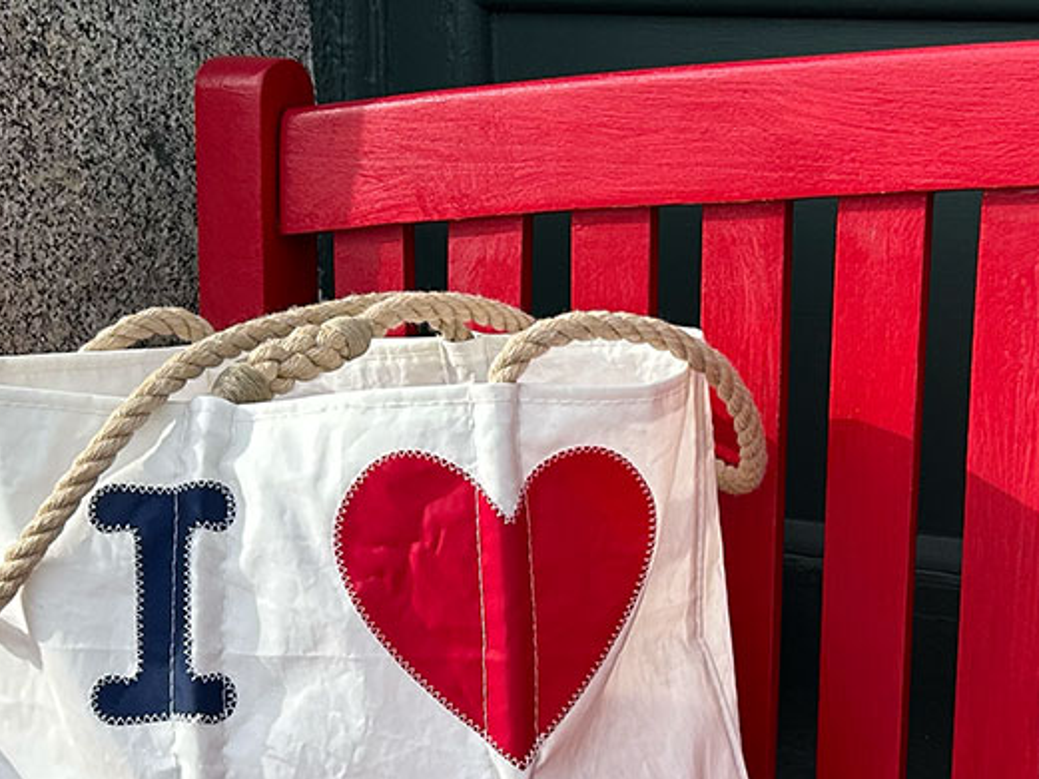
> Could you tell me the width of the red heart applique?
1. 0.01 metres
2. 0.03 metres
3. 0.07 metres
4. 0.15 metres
4
